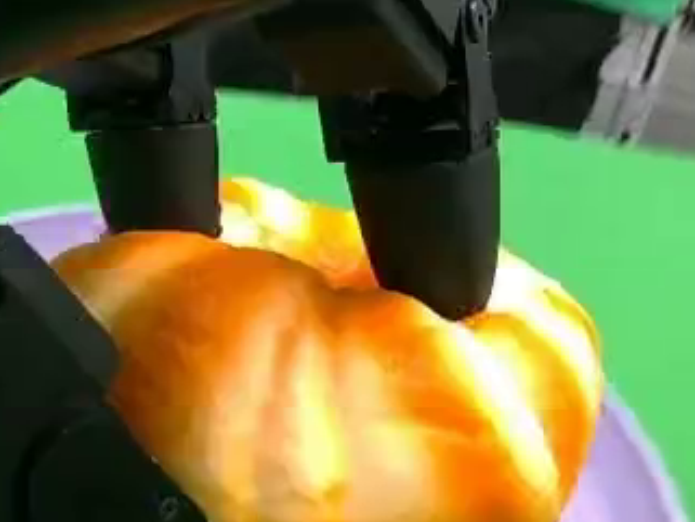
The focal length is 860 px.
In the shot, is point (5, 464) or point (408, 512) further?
point (408, 512)

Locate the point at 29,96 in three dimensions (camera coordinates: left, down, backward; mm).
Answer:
(148, -77, -395)

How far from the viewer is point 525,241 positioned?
14.42 inches

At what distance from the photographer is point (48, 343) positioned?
89mm

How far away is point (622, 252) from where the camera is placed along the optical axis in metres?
0.380

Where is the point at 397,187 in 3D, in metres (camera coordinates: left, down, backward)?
(-0.008, -0.012, -0.134)

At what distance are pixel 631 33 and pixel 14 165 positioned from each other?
80.4 centimetres

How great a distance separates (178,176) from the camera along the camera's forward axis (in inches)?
6.02

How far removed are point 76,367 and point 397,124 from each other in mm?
65

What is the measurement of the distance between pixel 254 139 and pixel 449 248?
283mm

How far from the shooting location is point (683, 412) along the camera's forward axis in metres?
0.272

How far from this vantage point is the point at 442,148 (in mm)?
132

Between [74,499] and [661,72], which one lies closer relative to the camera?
[74,499]

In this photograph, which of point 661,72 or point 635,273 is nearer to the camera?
point 635,273

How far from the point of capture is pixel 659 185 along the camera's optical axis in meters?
0.477

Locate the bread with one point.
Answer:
(353, 427)

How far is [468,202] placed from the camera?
134mm

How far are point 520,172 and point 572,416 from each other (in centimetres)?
32.4
